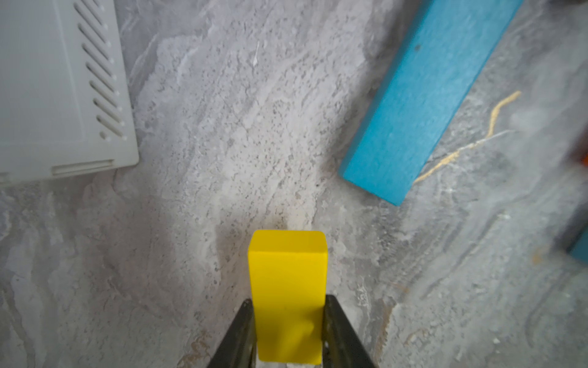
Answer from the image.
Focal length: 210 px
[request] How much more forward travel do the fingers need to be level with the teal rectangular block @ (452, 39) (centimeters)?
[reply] Around 3.1 centimeters forward.
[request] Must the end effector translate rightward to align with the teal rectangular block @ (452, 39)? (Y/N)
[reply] Y
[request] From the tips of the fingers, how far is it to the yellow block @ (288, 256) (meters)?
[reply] The gap is 0.034 meters.
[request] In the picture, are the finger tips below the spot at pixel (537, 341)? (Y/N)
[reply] N.
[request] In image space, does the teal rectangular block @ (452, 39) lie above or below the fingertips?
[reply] In the 2D image, the teal rectangular block @ (452, 39) is above the fingertips.
